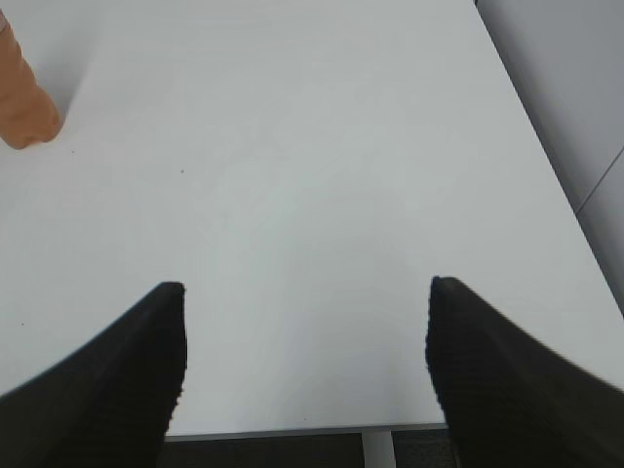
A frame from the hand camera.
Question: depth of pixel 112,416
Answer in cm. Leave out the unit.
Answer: 7.9

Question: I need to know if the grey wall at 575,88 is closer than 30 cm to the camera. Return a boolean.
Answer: False

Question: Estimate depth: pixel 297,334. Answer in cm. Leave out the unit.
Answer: 36.7

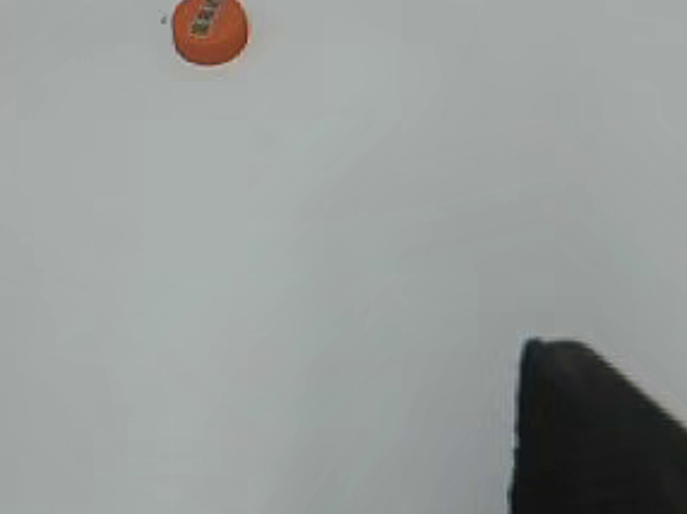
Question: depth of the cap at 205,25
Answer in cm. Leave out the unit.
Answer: 43.8

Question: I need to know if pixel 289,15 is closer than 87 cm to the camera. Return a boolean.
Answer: True

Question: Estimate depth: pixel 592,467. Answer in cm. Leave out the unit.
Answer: 10.0

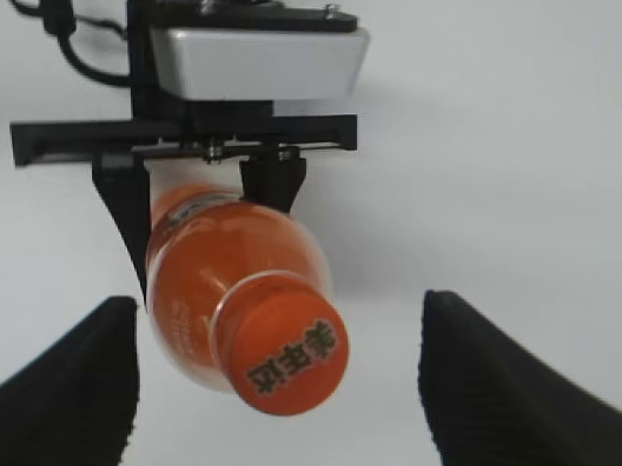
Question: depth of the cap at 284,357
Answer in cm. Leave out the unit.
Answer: 12.8

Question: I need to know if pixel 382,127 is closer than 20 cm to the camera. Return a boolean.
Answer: False

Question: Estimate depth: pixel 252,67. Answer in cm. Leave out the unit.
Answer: 18.8

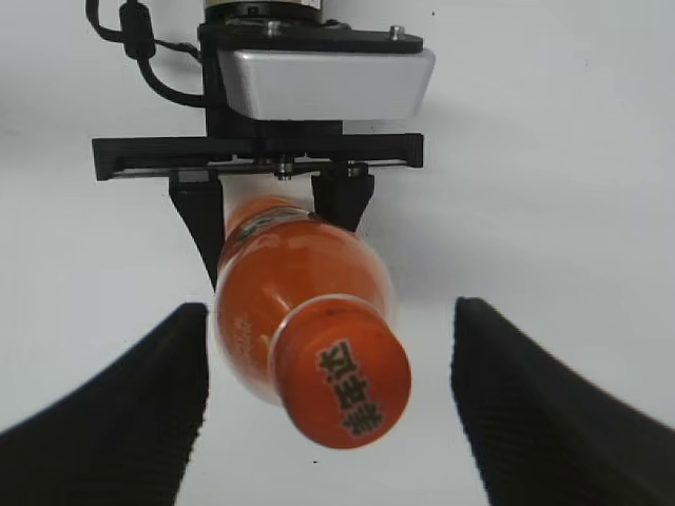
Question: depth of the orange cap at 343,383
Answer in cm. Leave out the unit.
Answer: 10.9

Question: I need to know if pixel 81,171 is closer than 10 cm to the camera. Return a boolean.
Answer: False

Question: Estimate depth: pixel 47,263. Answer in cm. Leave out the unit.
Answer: 31.9

